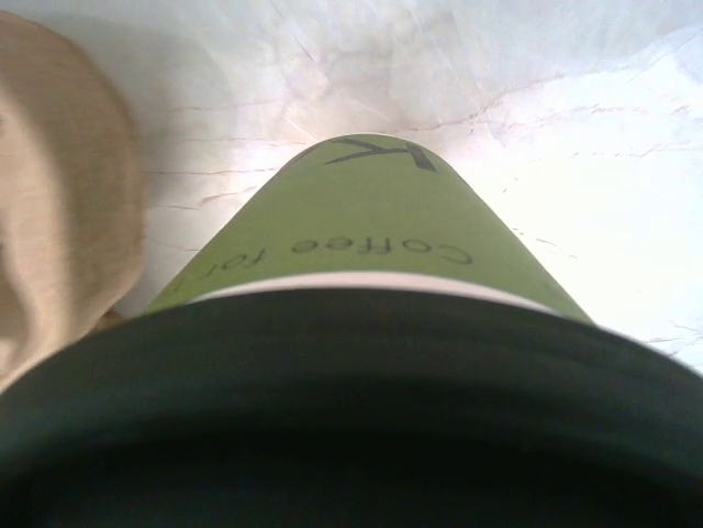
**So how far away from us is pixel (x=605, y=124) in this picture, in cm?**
Approximately 17.7cm.

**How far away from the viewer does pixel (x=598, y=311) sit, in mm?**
Around 215mm.

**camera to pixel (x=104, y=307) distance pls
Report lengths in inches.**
Roughly 5.3in from the viewpoint.

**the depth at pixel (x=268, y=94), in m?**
0.174m.

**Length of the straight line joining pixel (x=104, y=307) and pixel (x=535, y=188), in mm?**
Close to 174mm.

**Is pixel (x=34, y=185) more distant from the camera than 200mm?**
nope

